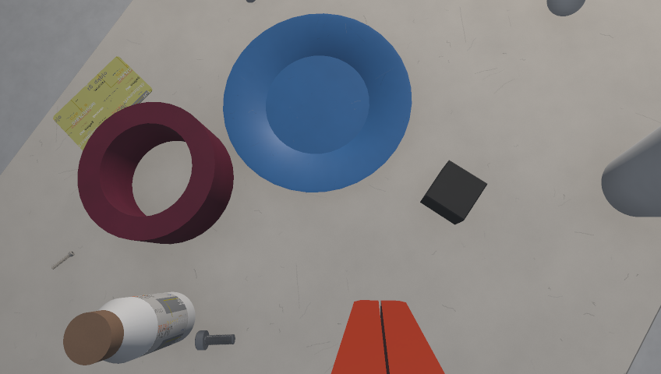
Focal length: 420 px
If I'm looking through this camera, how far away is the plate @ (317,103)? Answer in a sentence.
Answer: Measured from the camera, the plate @ (317,103) is 37.7cm away.
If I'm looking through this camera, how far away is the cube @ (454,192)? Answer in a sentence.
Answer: Measured from the camera, the cube @ (454,192) is 32.2cm away.
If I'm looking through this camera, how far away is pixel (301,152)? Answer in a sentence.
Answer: Measured from the camera, pixel (301,152) is 37.0cm away.
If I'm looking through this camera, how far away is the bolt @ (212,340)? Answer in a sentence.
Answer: Measured from the camera, the bolt @ (212,340) is 33.9cm away.
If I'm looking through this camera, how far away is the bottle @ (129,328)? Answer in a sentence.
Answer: Measured from the camera, the bottle @ (129,328) is 26.6cm away.
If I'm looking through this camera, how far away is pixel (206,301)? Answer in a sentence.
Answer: Measured from the camera, pixel (206,301) is 35.6cm away.
